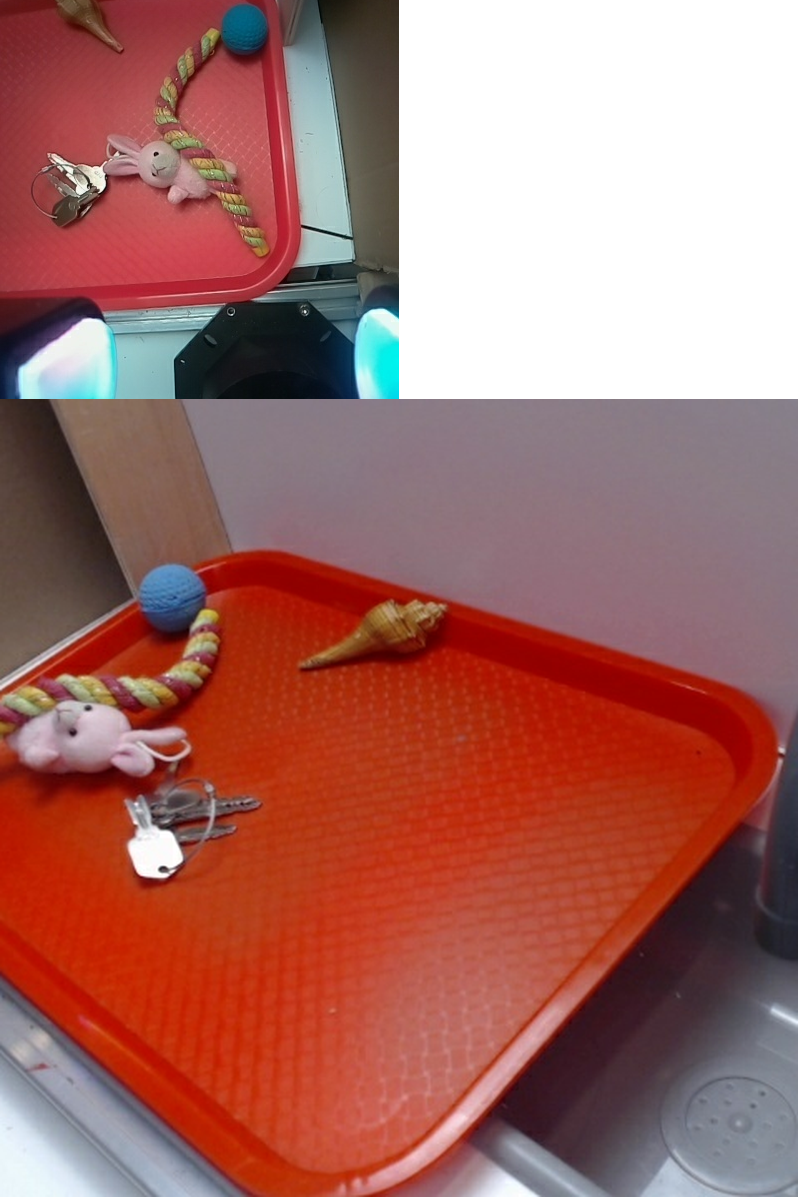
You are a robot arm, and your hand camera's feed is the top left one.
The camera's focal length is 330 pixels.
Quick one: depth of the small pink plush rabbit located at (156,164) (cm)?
about 25.8 cm
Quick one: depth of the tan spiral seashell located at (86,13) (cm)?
about 29.9 cm
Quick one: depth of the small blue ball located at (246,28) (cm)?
about 27.6 cm
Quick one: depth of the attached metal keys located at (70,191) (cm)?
about 29.4 cm
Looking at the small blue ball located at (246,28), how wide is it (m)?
about 0.039 m
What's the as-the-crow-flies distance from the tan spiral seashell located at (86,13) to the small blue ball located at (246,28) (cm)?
about 15.3 cm
